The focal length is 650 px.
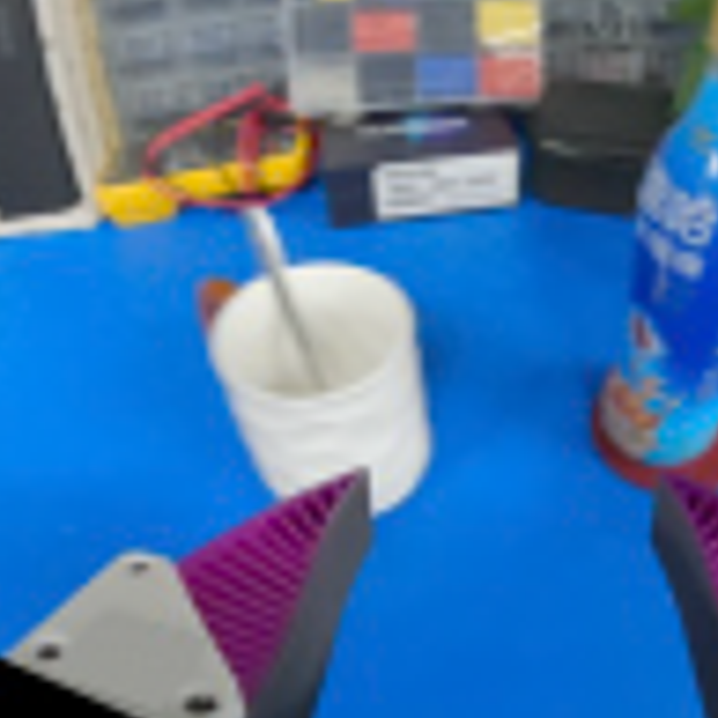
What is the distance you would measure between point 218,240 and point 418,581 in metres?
0.296

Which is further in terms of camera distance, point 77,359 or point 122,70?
point 122,70

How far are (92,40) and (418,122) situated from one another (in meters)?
0.284

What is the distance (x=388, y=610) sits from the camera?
0.895 ft

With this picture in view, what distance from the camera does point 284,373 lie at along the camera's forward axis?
1.039 ft

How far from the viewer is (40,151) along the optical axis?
46.3 cm

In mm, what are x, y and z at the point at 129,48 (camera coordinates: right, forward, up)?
(-214, 492, 252)

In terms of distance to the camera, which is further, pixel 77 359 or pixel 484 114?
pixel 484 114

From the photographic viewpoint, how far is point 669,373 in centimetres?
23.7

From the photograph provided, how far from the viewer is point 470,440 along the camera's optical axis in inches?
12.93

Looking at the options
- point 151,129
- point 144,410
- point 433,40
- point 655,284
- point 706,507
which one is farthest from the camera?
point 151,129

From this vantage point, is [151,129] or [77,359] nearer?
[77,359]

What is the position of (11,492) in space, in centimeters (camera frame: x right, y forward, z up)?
(-20.9, 33.3, -8.8)

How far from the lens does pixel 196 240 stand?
0.476 meters

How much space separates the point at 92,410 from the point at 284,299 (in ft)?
0.546

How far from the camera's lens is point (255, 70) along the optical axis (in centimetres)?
51.1

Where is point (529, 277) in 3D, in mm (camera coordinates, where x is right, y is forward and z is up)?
(109, 404, 51)

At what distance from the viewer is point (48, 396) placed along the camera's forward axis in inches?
15.04

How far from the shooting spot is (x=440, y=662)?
253 mm

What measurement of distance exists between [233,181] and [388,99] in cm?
13.4

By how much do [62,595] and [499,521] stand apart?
22.6cm

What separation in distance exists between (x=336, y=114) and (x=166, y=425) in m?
0.271

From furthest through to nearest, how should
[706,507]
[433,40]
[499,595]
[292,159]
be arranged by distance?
[292,159] > [433,40] > [499,595] > [706,507]
